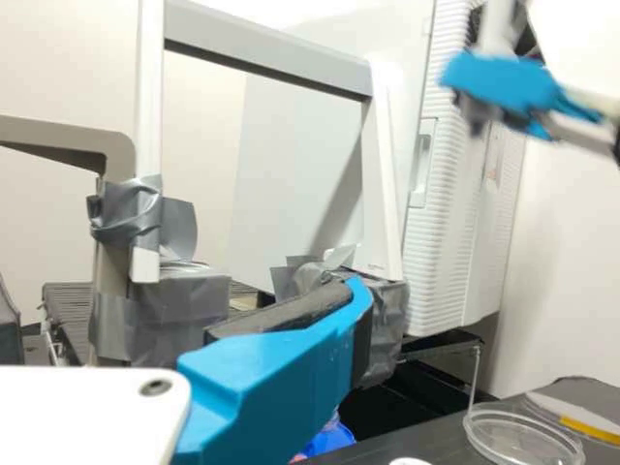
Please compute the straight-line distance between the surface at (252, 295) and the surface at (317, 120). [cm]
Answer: ~39.6 cm
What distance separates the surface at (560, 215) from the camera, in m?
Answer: ~0.716 m
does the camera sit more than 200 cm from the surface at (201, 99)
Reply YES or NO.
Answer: NO
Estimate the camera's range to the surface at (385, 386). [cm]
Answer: ~85.3 cm
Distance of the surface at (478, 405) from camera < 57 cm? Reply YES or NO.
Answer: YES
